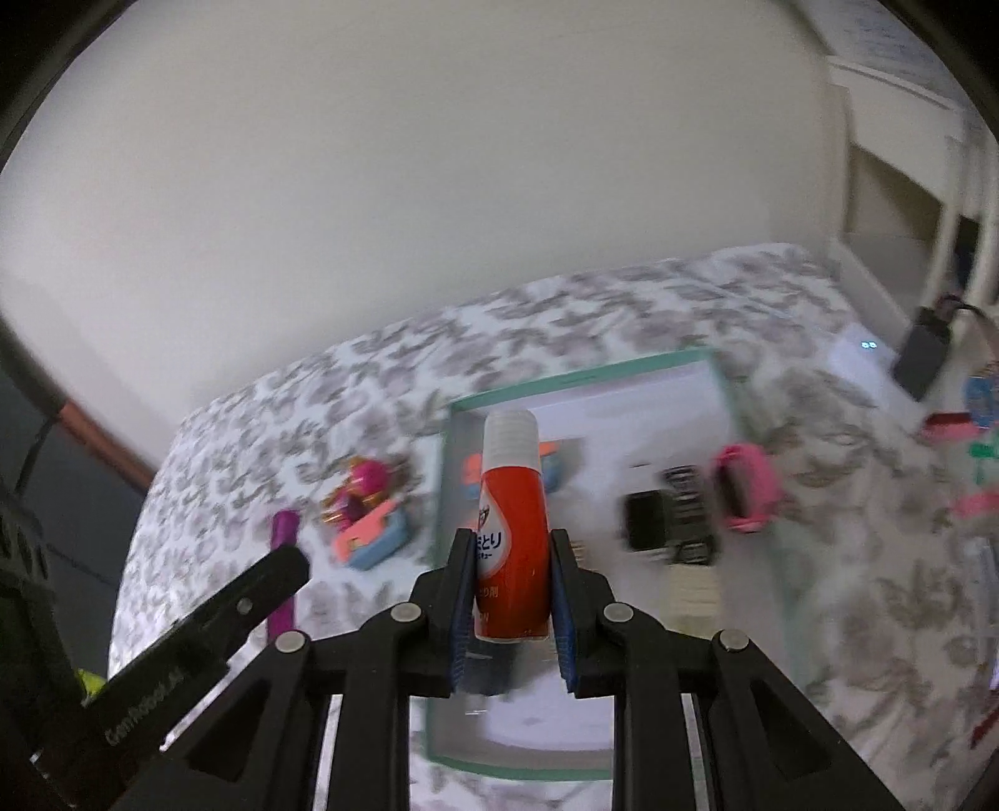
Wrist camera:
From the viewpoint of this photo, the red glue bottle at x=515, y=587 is 10.0 centimetres away.
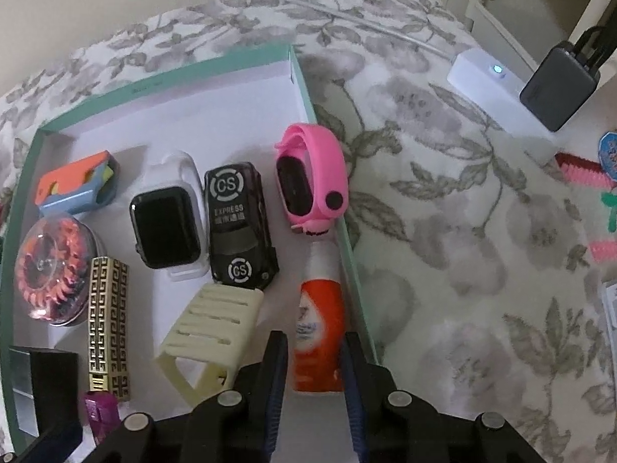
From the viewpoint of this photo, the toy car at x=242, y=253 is 14.8 centimetres away.
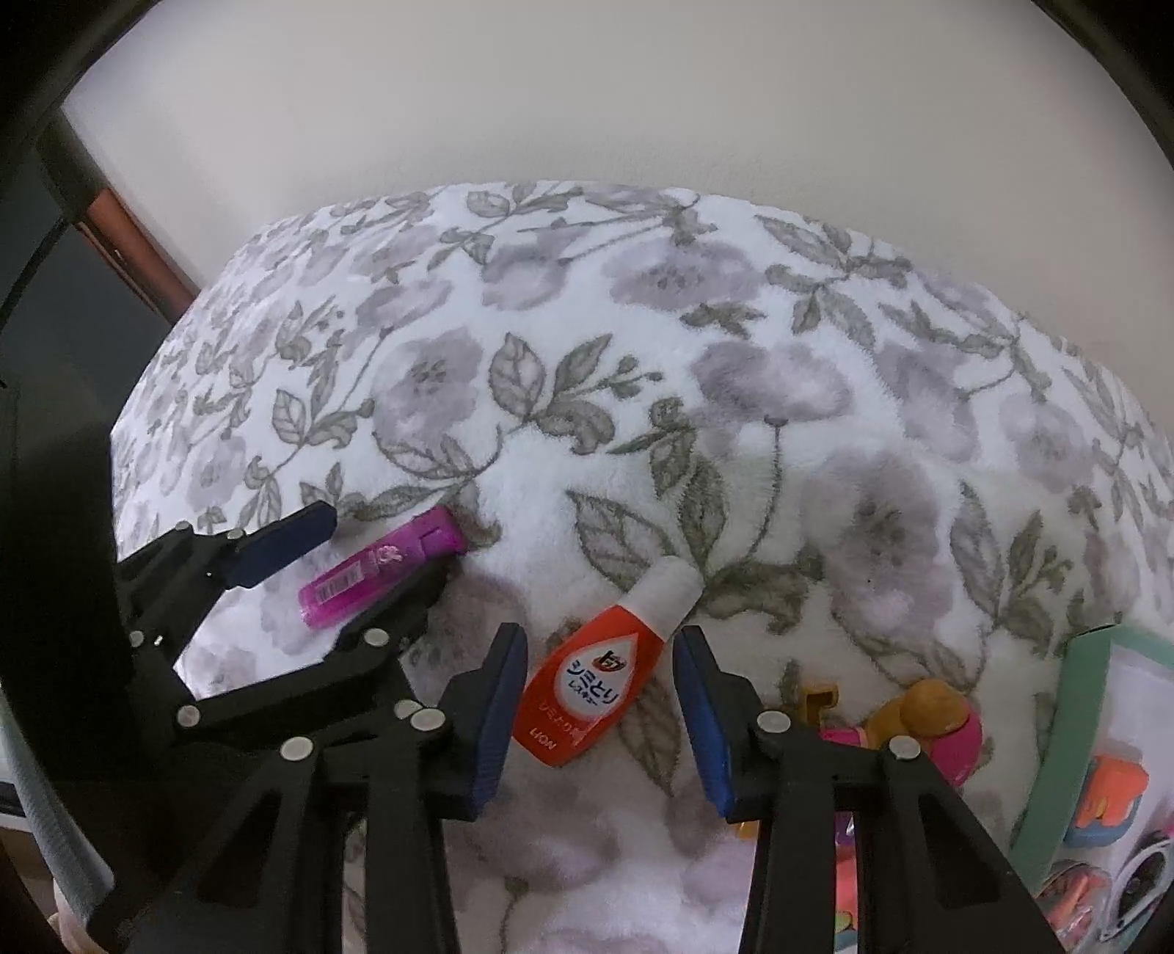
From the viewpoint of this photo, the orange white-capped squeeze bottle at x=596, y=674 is 12.6 centimetres away.
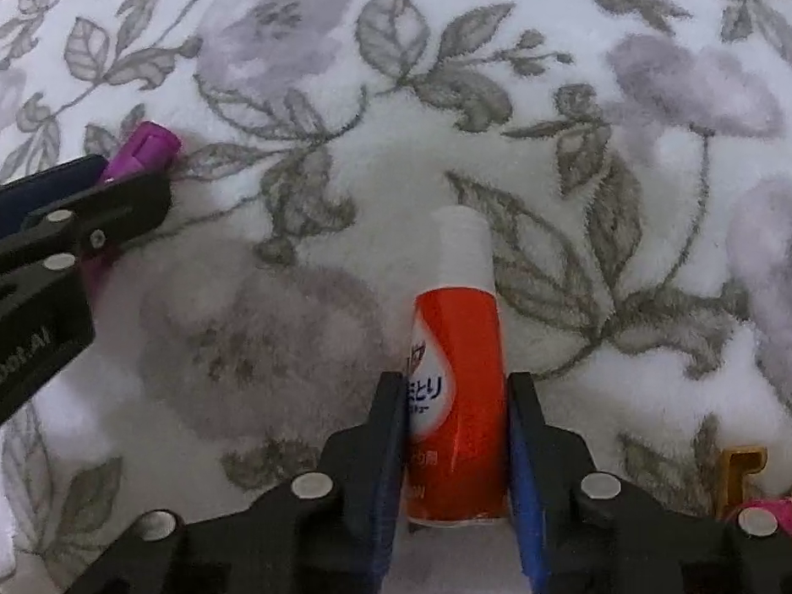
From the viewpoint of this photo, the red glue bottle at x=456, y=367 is 10.7 centimetres away.
